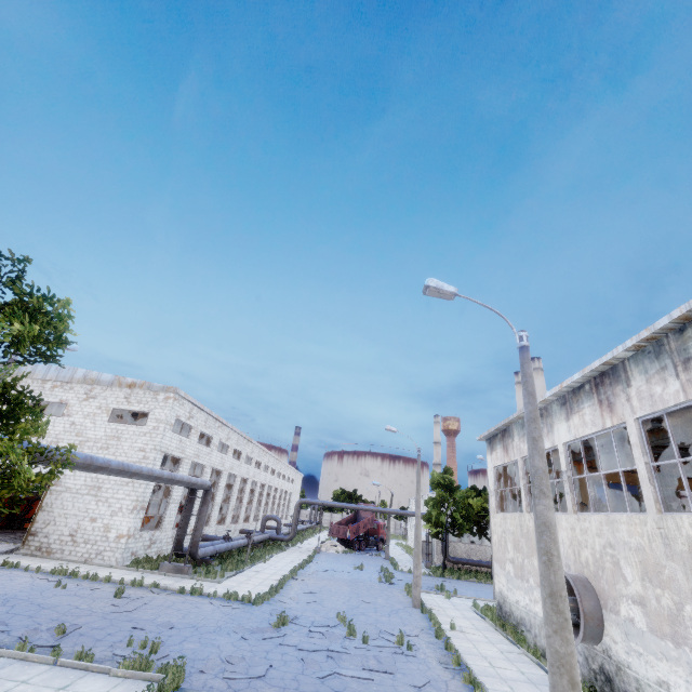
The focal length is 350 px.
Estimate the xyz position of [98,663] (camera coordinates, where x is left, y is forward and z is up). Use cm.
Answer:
(686, 961, -881)

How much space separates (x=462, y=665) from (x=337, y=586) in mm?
12333

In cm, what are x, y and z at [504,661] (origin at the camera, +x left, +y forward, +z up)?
(-613, 1340, -1221)

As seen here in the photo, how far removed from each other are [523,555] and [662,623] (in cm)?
822

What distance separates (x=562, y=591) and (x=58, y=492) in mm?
28882

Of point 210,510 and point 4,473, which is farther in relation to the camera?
point 210,510

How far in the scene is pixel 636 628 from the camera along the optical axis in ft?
32.0

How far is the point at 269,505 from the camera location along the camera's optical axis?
2174 inches

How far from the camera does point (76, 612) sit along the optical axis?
13055 millimetres

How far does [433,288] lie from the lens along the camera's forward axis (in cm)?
905

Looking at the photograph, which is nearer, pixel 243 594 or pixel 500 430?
pixel 243 594

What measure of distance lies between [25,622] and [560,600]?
16.4 meters

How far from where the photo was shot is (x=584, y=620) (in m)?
11.1

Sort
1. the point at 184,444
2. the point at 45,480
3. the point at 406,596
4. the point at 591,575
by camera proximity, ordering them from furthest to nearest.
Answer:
1. the point at 184,444
2. the point at 406,596
3. the point at 591,575
4. the point at 45,480

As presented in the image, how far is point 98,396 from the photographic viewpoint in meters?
25.8

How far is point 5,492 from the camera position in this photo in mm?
6730

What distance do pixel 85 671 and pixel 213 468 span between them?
83.6ft

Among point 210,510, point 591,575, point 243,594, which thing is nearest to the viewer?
point 591,575

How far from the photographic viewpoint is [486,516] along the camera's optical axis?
33656 millimetres

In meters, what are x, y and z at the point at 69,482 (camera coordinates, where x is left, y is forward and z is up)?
(18.51, 23.19, -9.17)

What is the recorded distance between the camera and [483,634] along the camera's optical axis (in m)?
16.5

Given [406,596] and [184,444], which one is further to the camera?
[184,444]

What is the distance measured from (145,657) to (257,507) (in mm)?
44877
